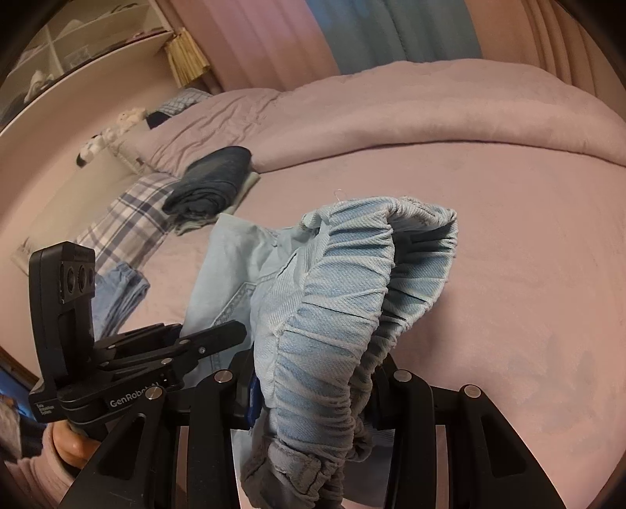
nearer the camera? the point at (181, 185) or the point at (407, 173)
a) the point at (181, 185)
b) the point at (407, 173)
b
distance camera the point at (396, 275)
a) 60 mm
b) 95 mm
b
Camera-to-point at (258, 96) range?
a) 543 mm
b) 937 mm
b
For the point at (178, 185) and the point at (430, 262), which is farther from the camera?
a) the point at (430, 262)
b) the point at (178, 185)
b
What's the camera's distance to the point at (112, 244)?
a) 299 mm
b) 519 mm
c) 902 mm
b
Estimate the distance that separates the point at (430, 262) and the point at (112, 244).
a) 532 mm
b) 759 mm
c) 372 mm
b
